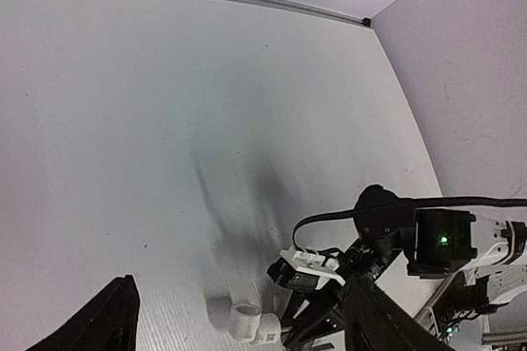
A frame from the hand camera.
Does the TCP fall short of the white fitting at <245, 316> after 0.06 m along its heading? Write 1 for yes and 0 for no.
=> 1
